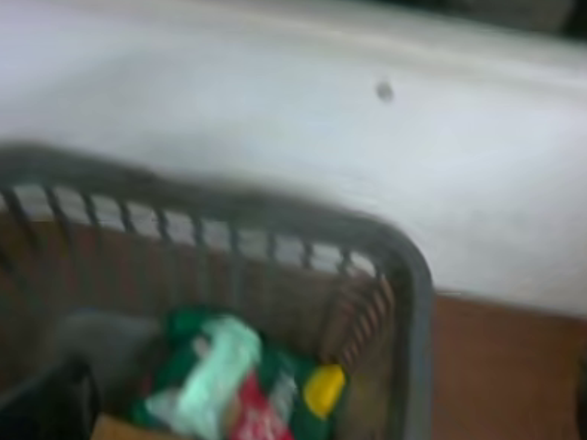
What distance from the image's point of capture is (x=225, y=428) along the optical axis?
0.48m

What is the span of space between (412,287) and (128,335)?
15.12 inches

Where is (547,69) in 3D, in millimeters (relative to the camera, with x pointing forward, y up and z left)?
(433, 144, -242)

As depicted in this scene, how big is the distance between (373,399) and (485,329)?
349 millimetres

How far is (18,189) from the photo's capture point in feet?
1.60

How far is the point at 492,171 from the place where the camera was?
529 mm

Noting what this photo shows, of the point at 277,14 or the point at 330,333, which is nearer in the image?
the point at 277,14

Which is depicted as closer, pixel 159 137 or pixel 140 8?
pixel 140 8

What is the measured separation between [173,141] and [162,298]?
0.606ft

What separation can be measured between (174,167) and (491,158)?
38.4 centimetres

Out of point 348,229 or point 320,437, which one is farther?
point 320,437

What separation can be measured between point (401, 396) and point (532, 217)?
1.125ft

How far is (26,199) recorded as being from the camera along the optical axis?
19.51 inches

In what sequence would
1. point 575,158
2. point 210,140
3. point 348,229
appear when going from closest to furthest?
point 348,229
point 575,158
point 210,140

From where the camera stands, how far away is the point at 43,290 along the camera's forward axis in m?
0.57

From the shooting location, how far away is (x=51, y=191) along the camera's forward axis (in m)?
0.48

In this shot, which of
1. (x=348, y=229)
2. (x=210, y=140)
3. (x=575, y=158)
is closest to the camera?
(x=348, y=229)

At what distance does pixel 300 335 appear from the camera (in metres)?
0.58

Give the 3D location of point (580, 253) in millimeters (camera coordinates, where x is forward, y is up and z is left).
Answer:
(606, -45, -379)

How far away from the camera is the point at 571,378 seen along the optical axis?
652 mm

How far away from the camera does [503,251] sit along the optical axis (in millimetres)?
634

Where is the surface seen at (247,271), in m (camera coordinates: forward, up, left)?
(0.510, -0.053, 0.046)

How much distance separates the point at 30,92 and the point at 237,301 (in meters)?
0.34
